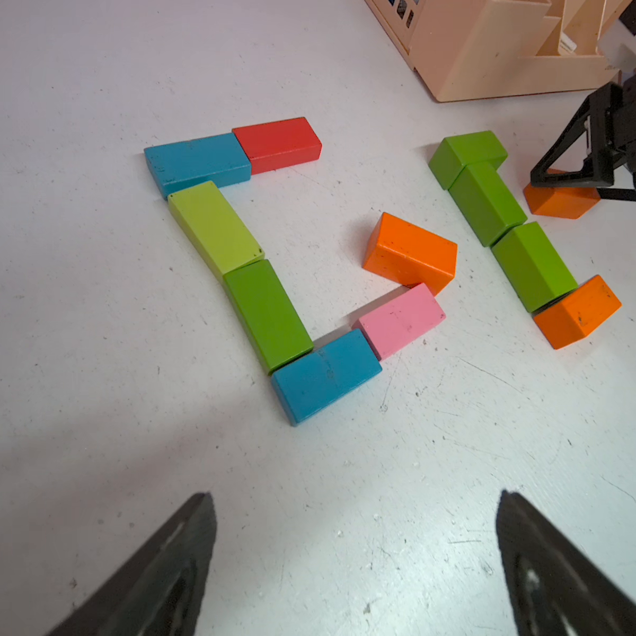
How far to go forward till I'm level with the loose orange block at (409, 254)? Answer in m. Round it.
0.17m
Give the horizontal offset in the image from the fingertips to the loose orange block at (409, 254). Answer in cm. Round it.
right: 4cm
